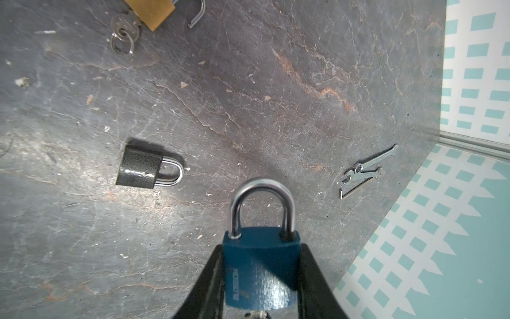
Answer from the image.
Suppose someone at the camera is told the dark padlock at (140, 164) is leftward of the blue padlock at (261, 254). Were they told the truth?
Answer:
Yes.
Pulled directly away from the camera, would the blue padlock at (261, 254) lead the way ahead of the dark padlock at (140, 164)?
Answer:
No.
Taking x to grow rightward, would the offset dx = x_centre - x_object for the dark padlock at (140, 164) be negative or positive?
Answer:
Positive.
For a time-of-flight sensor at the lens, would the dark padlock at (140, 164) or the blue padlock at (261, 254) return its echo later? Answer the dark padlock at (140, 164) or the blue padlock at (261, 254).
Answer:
The dark padlock.
